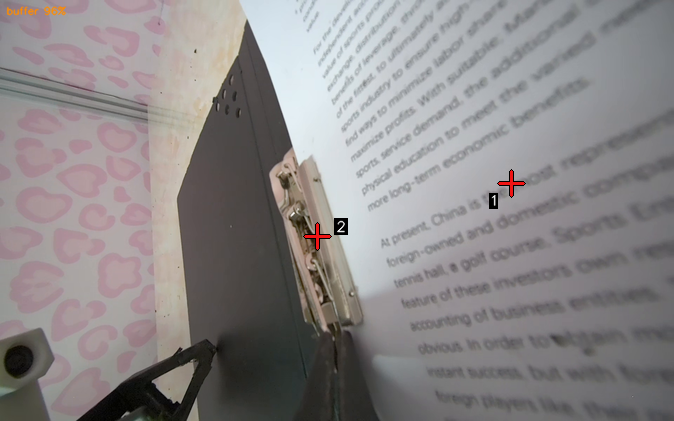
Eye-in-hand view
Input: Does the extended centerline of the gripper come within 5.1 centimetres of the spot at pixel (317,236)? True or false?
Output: True.
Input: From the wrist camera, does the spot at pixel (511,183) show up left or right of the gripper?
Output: Right.
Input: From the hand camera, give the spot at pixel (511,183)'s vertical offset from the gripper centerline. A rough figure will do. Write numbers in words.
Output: Up: seven centimetres.
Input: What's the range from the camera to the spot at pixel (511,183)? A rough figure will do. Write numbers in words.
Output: Six centimetres.
